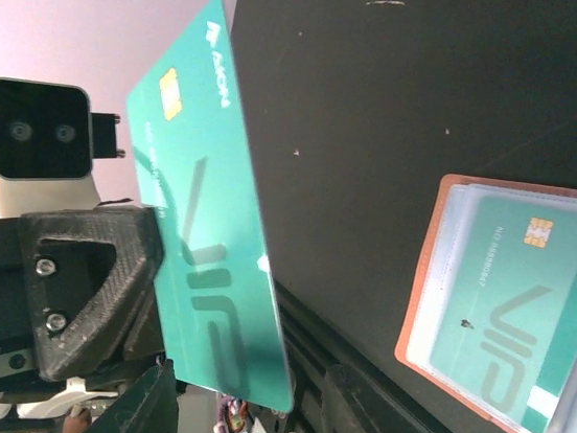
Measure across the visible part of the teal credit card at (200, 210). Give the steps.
Actual size: about 8.5 cm
Opposite edges: (171, 46), (233, 395)
Size in pixels = sqrt((233 - 171)^2 + (395 - 46)^2) = 354 px
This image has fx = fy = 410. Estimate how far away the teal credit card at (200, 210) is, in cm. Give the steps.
Distance from the camera = focal length * actual size / size in pixels = 410 * 8.5 / 354 = 9.8 cm
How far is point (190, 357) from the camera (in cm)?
11.1
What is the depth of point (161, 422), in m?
0.078
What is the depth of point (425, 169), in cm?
22.8
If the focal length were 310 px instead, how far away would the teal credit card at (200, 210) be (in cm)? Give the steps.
Distance from the camera = focal length * actual size / size in pixels = 310 * 8.5 / 354 = 7.4 cm
